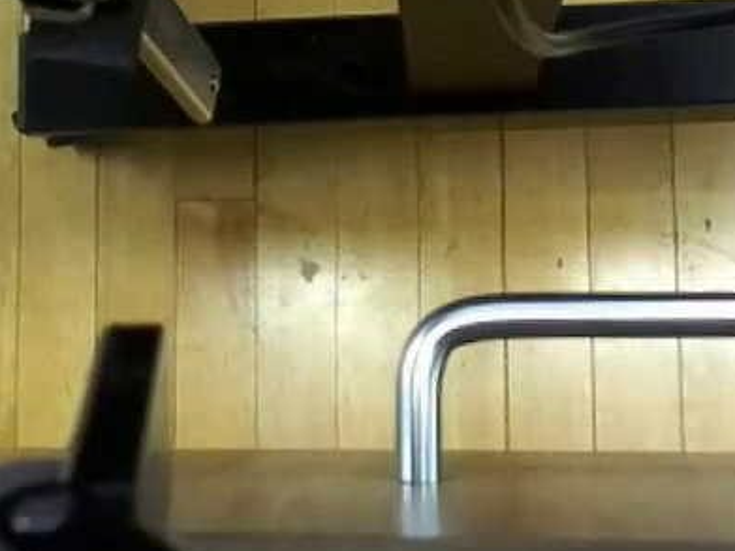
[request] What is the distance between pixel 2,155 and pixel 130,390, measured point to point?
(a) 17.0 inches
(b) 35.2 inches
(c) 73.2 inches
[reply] b
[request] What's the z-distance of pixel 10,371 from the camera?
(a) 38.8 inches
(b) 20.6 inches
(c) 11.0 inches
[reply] a
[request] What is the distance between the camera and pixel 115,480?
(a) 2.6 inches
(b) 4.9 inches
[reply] b
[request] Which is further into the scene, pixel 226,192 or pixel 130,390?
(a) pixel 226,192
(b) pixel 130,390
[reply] a
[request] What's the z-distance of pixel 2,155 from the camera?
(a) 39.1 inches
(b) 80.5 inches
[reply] a
